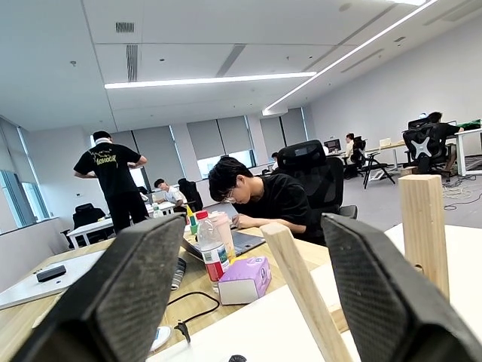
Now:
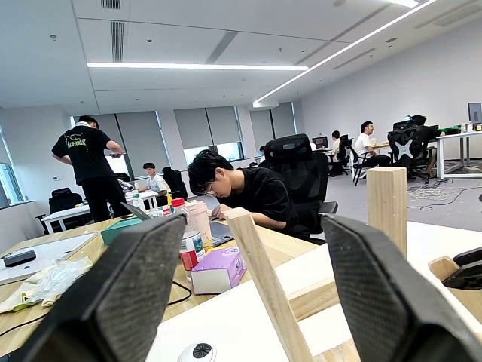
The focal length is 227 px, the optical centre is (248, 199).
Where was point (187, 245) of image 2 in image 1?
[212, 256]
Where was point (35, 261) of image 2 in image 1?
[66, 275]
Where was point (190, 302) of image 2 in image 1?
[219, 312]
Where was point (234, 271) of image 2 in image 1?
[260, 281]
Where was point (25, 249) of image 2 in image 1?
[54, 264]
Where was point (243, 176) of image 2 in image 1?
[262, 183]
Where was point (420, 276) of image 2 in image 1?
on the gripper
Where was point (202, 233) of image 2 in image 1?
[225, 243]
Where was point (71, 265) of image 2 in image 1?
hidden
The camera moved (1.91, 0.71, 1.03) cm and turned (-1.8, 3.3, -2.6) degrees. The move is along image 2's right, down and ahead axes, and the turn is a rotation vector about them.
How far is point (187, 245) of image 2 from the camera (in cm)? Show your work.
In image 1: (212, 256)
Lens distortion: small
Corrected for the turn = (212, 256) rotated by (1.8, -3.3, 2.6) degrees = (196, 247)
Shift in x = 196 − 187 = 9 px, too small to triangulate
Depth ≈ 57.0 cm
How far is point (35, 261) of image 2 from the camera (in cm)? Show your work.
In image 1: (66, 275)
Lens distortion: small
Corrected for the turn = (66, 275) rotated by (1.8, -3.3, 2.6) degrees = (42, 262)
Shift in x = 42 − 35 = 7 px, too small to triangulate
Depth ≈ 84.7 cm
